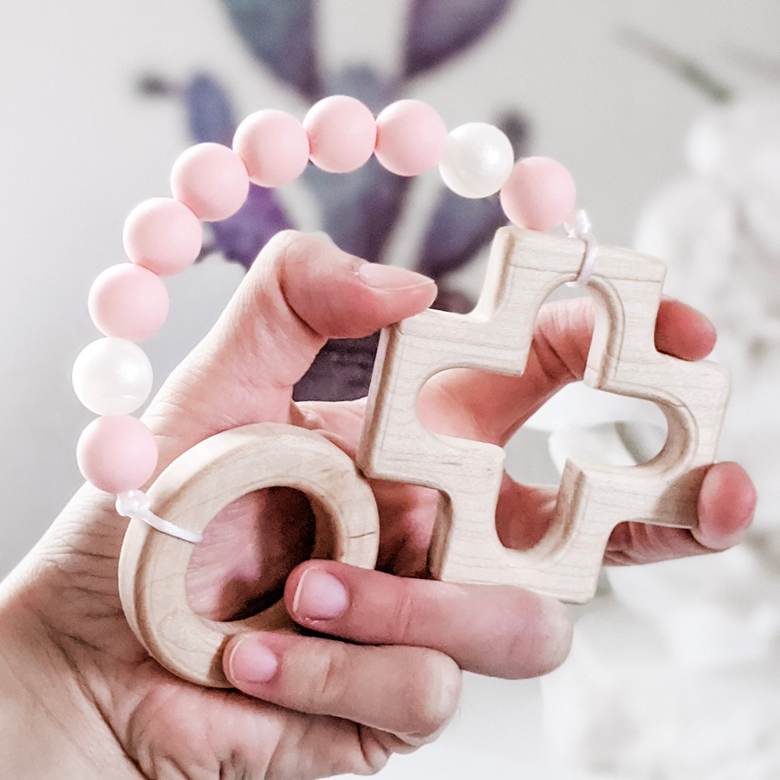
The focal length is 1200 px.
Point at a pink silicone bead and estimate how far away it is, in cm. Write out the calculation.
Location: (117, 453)
Endpoints: (75, 447), (156, 459)
Apparent size = √((156 - 75)² + (459 - 447)²) = 82 px
Real size ≈ 1.5 cm
Distance = focal length · real size / apparent size = 1200 · 1.5 / 82 = 22.0 cm
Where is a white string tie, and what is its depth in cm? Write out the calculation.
Location: (145, 514)
Endpoints: (117, 496), (198, 543)
Apparent size = √((198 - 117)² + (543 - 496)²) = 94 px
Real size ≈ 1.7 cm
Distance = focal length · real size / apparent size = 1200 · 1.7 / 94 = 21.7 cm
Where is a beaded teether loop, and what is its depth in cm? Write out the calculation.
Location: (221, 197)
Endpoints: (72, 376), (478, 122)
Apparent size = √((478 - 72)² + (376 - 122)²) = 479 px
Real size ≈ 9.0 cm
Distance = focal length · real size / apparent size = 1200 · 9.0 / 479 = 22.5 cm
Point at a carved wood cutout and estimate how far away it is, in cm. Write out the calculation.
Location: (507, 356)
Endpoints: (429, 564), (663, 265)
Apparent size = √((663 - 429)² + (564 - 265)²) = 380 px
Real size ≈ 7.5 cm
Distance = focal length · real size / apparent size = 1200 · 7.5 / 380 = 23.7 cm
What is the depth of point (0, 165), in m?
0.295
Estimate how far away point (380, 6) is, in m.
0.301
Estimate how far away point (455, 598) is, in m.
0.237
